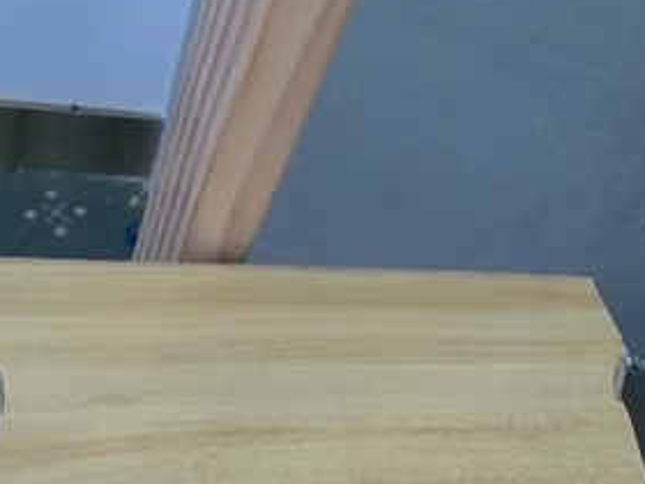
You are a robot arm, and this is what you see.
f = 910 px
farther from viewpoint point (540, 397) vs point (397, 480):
Point (540, 397).
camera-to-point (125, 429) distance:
19.3 cm.
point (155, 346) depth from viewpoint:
21.2 cm.
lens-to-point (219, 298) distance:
23.0 cm.
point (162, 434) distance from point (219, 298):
4.6 cm.
